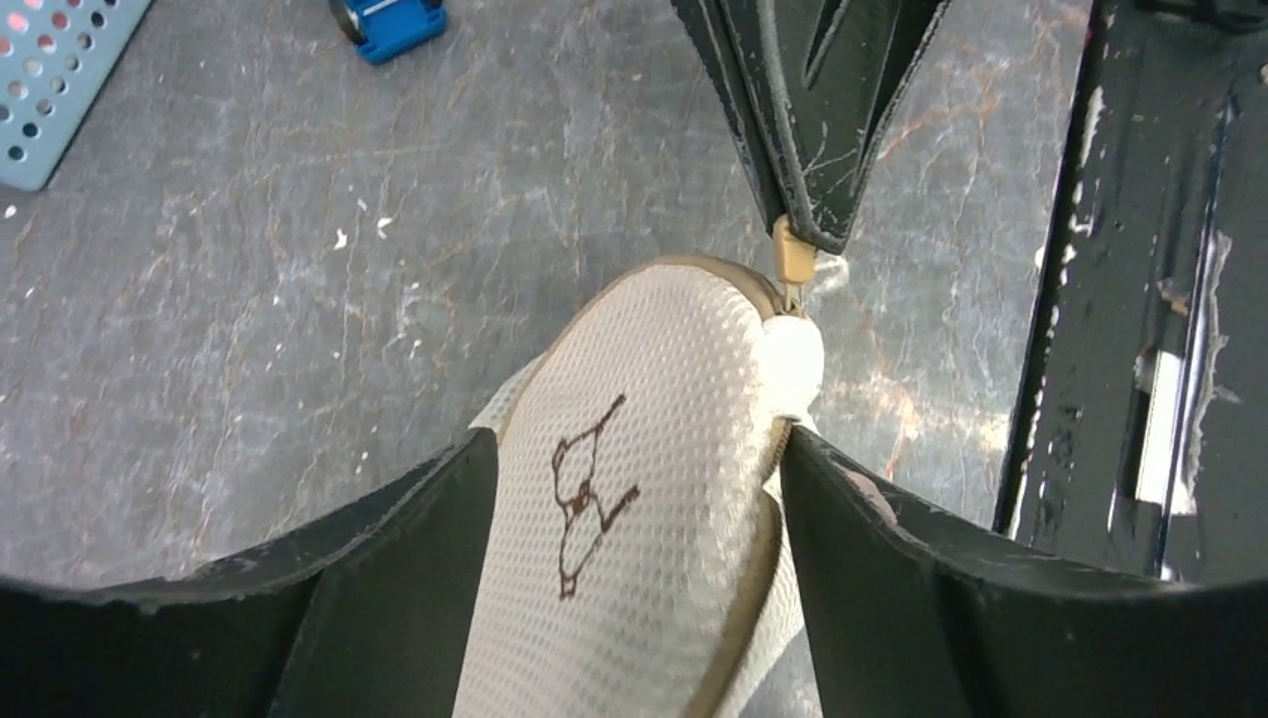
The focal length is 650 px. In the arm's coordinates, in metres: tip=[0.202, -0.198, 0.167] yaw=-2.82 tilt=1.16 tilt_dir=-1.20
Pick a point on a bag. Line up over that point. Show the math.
Bag: at (645, 495)
Going straight down, the gripper lands at: (638, 444)
Offset right in the image ≈ 0.001 m
Offset up in the image ≈ -0.012 m
Image right, in the arm's axes = (cos(yaw), sin(yaw)) = (cos(-2.82), sin(-2.82)) = (-0.949, -0.316)
Image up, in the arm's axes = (-sin(yaw), cos(yaw)) = (0.316, -0.949)
Move = offset right · image right + offset up · image up = 0.001 · (-0.949, -0.316) + (-0.012) · (0.316, -0.949) = (-0.005, 0.011) m
Target = tip + move = (0.202, -0.198) + (-0.005, 0.011) = (0.197, -0.187) m
Length of the move = √((-0.005)² + 0.011²) = 0.012 m
Lined up before moving (within 0.02 m)? 0.012 < 0.02, so yes
